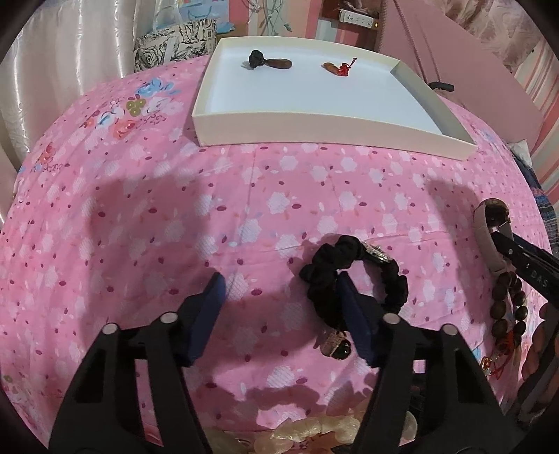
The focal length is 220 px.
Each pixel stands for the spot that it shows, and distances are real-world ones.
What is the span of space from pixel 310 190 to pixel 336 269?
0.063m

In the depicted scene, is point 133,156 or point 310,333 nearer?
point 310,333

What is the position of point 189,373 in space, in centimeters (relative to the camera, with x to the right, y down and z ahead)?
(-5.1, 8.6, 9.3)

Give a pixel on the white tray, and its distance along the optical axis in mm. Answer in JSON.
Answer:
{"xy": [314, 126], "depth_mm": 162}

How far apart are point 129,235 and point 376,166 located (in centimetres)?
20.9

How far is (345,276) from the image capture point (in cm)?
11.0

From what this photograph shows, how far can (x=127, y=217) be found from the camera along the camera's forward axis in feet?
0.431

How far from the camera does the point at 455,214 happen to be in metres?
0.163

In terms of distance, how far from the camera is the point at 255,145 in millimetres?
174

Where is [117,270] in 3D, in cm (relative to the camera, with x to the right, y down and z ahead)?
(-11.0, 3.2, 11.3)

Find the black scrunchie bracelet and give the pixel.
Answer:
(353, 275)

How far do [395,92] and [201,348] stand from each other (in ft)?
1.260

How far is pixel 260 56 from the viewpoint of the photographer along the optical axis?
0.230 m

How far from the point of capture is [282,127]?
16.2 centimetres

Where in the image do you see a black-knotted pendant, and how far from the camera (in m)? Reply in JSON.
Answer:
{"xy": [269, 61], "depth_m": 0.243}

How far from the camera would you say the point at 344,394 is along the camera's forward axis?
93 millimetres

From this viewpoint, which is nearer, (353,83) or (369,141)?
(369,141)

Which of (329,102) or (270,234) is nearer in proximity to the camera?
(270,234)

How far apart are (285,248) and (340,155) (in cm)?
9.8

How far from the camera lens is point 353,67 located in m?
0.281
